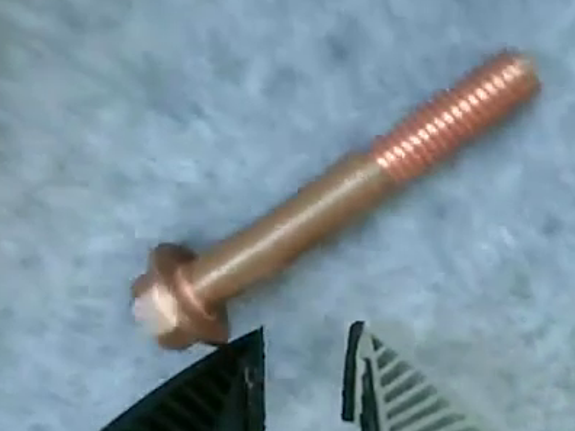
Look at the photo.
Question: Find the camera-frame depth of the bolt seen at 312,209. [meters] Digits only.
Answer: 0.108

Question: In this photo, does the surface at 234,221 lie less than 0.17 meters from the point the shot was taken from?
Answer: yes

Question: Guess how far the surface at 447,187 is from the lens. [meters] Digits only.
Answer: 0.112

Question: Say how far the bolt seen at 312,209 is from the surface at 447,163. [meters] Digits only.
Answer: 0.024

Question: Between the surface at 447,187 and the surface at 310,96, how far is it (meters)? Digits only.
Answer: 0.029

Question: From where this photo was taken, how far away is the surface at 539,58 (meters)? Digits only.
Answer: 0.102

